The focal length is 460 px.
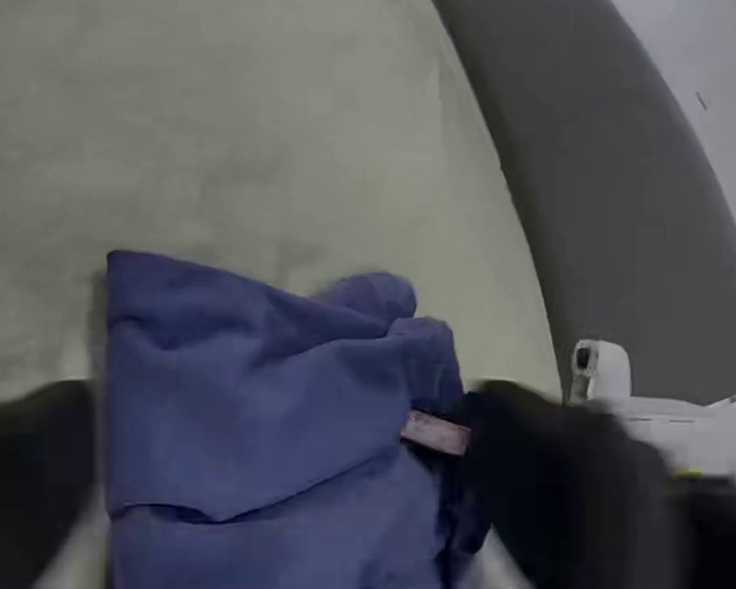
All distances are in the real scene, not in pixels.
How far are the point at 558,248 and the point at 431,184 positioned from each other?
59.9cm

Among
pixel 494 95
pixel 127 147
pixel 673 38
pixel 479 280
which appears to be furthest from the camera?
pixel 673 38

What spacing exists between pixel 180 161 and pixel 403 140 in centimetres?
36.3

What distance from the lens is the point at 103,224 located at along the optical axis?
0.165m

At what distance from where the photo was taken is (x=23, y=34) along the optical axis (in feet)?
0.442

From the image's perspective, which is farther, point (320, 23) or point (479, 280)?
point (479, 280)

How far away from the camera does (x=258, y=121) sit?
0.917ft

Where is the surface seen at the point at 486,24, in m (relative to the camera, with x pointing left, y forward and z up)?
(-0.395, 1.200, 0.786)

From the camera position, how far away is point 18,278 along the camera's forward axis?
0.128 meters

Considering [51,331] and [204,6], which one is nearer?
[51,331]

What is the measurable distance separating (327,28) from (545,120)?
84.1 centimetres

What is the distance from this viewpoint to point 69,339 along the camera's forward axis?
143 millimetres

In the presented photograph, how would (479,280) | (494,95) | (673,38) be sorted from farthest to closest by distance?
(673,38) → (494,95) → (479,280)

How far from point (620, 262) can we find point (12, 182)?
3.576ft

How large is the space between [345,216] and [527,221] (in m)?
0.852

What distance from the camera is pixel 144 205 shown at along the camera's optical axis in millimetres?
186

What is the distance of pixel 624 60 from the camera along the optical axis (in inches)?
38.28

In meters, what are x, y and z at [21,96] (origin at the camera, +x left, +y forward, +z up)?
(0.139, 0.134, 0.074)

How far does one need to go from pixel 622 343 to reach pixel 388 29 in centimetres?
81.2

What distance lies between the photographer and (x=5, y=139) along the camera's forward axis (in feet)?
0.418

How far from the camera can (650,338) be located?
0.907 meters

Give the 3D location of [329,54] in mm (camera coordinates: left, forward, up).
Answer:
(34, 413, 240)

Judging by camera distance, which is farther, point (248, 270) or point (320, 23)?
point (320, 23)
